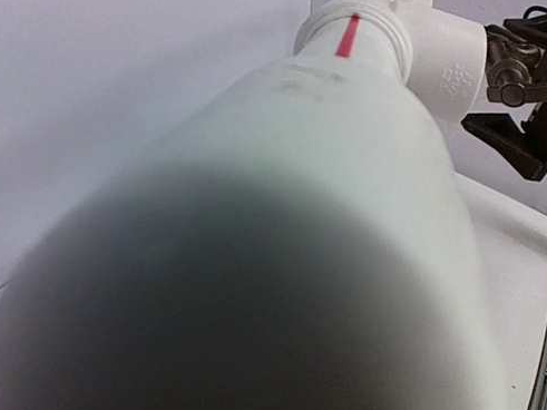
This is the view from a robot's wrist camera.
- farther item, pixel (x=78, y=38) vs pixel (x=516, y=110): pixel (x=516, y=110)
- pixel (x=533, y=380) camera depth (inches): 15.7
- pixel (x=39, y=114) compared to pixel (x=208, y=62), nearer: pixel (x=39, y=114)
- nearer item, pixel (x=35, y=84) vs pixel (x=187, y=16): pixel (x=35, y=84)
- line length pixel (x=35, y=84) to pixel (x=39, y=114) (inches): 1.8
- range pixel (x=208, y=62) to pixel (x=516, y=110) (inches): 26.4
